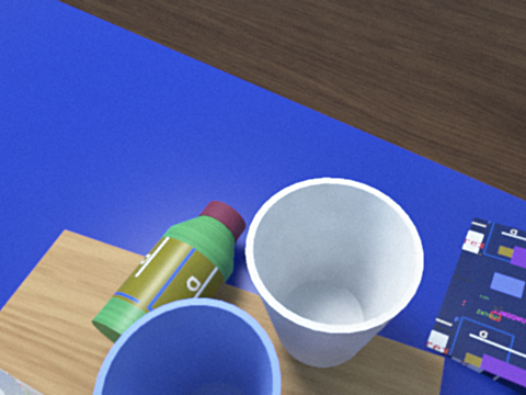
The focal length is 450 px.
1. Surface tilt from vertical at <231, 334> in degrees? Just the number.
7
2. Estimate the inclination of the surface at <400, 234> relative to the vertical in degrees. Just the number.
8
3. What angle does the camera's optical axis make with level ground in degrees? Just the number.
53
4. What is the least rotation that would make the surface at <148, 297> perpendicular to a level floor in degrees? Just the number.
82
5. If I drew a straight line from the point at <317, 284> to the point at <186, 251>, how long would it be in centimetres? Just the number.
8.9
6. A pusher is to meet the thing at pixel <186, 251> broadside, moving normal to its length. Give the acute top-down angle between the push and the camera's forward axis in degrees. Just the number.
60
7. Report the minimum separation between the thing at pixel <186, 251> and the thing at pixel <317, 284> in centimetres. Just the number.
2.8
